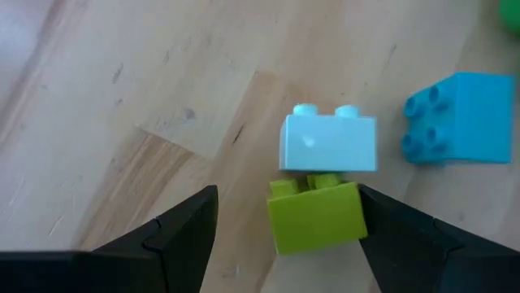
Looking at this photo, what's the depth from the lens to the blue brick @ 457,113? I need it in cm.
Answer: About 9.2 centimetres
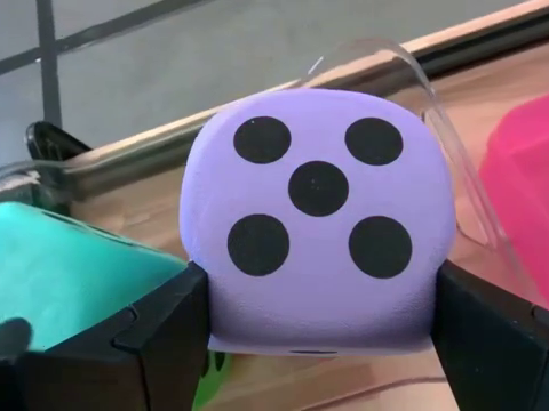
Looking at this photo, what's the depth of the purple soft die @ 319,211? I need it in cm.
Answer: About 10.0 centimetres
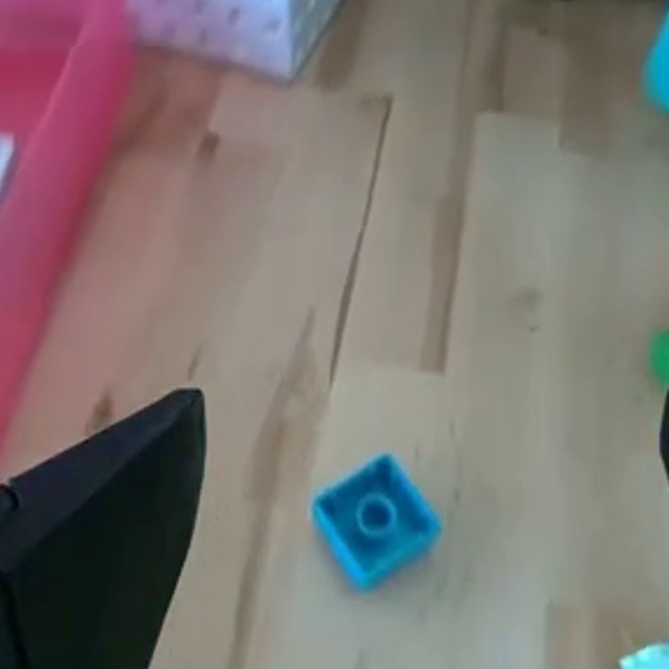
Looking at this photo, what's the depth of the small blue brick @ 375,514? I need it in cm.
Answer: About 25.4 centimetres
